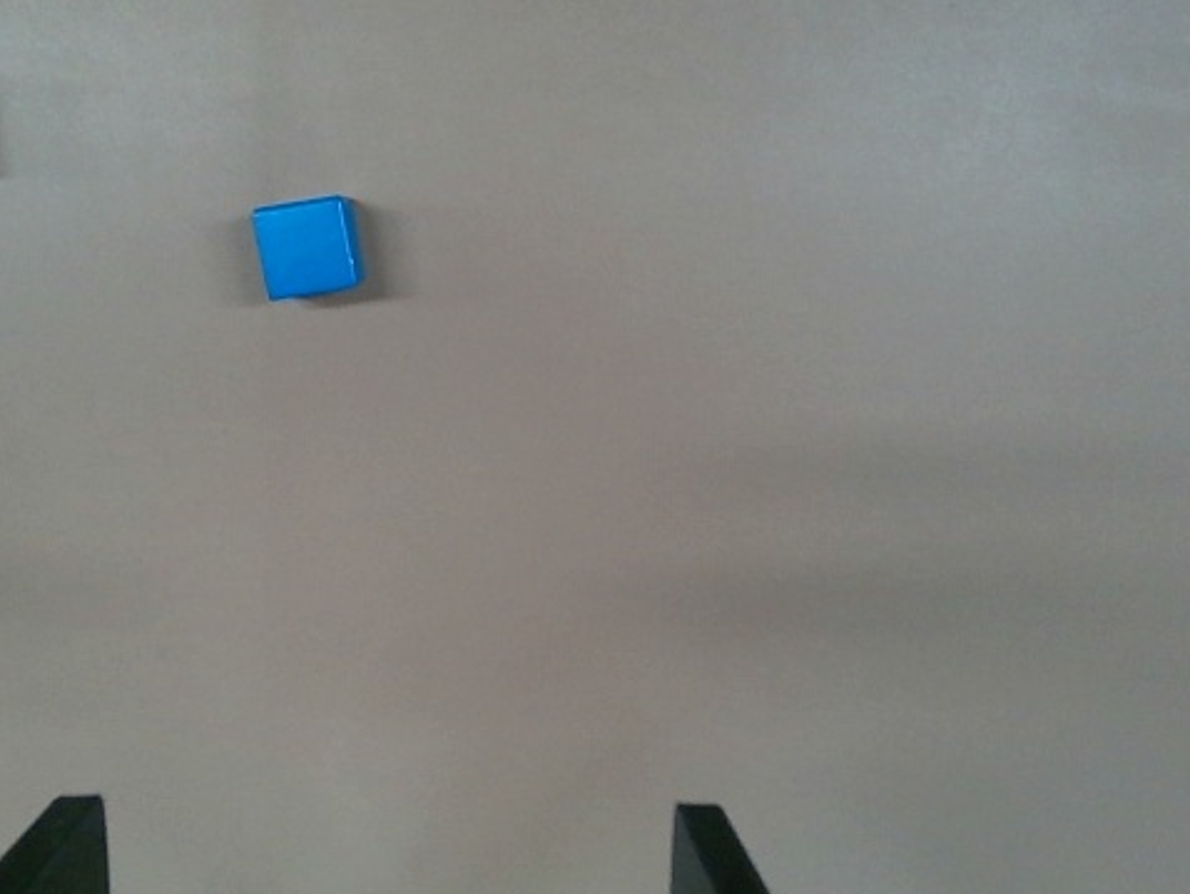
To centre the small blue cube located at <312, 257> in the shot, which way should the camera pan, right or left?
left
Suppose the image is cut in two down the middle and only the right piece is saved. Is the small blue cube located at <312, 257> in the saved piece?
no
